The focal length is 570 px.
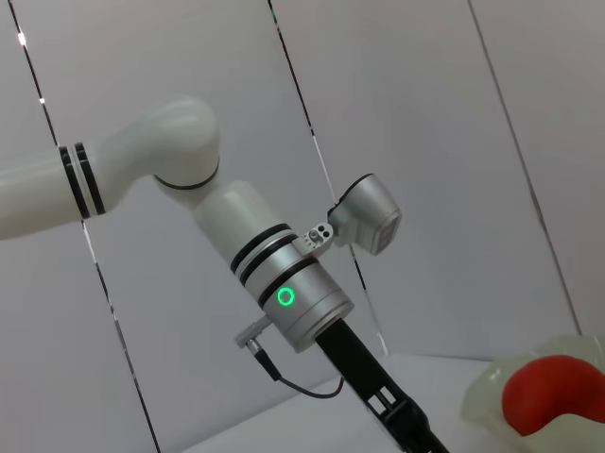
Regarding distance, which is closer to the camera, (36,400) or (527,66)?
(527,66)

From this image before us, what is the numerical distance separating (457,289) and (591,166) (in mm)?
282

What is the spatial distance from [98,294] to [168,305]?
0.102 metres

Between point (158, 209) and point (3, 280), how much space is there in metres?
0.231

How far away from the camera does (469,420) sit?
490 millimetres

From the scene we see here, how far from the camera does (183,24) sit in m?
0.931

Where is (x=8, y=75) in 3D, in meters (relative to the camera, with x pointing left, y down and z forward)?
(0.419, -0.214, 0.805)

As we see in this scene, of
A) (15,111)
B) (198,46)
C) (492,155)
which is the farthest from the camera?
(198,46)

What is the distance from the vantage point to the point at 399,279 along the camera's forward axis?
0.924 m

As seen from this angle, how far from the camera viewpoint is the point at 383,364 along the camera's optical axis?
0.945 m

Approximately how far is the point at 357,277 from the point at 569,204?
448 mm

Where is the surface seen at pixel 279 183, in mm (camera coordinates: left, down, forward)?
(50, -75, 970)

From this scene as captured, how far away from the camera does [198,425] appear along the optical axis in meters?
0.881

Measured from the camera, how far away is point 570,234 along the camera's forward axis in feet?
2.078

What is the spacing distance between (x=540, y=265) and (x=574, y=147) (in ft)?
0.495

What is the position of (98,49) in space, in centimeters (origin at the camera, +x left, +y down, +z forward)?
(31.7, -27.0, 87.2)

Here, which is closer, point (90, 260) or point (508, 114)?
point (508, 114)

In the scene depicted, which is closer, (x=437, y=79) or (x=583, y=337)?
(x=583, y=337)

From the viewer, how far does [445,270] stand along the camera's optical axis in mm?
825

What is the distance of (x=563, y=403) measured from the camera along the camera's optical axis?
0.484 metres

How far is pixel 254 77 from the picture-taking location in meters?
0.970

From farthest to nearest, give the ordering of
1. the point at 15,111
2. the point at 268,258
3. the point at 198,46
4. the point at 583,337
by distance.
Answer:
the point at 198,46 > the point at 15,111 > the point at 583,337 > the point at 268,258

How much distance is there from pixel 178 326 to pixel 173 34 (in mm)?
463
